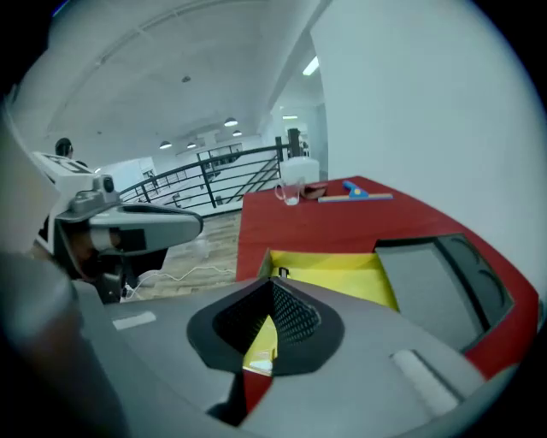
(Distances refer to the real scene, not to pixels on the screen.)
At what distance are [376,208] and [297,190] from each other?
0.324 meters

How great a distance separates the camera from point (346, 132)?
2.675 feet

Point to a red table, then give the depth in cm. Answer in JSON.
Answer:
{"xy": [342, 227], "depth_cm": 36.7}

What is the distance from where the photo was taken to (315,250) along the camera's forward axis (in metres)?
0.312

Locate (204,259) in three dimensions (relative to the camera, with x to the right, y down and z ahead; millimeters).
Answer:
(-968, 589, 1639)

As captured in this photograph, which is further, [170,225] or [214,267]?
[214,267]

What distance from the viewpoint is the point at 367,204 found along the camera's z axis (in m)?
0.455

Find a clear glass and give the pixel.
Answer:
(291, 192)

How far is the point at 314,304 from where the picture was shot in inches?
2.54

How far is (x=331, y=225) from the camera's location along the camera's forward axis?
384mm

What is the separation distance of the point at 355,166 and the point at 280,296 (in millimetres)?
1061

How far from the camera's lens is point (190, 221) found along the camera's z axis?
11.0cm

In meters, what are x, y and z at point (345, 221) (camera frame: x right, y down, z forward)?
(0.232, 0.012, 0.388)

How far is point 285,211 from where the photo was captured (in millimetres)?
506

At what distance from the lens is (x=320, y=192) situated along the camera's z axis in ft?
1.885

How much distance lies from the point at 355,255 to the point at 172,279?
2.017m

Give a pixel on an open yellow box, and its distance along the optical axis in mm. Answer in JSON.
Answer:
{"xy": [329, 269], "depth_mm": 254}

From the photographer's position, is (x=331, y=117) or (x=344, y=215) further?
(x=331, y=117)

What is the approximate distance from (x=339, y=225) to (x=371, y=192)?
1.207ft

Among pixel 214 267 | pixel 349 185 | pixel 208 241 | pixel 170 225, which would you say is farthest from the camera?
pixel 208 241
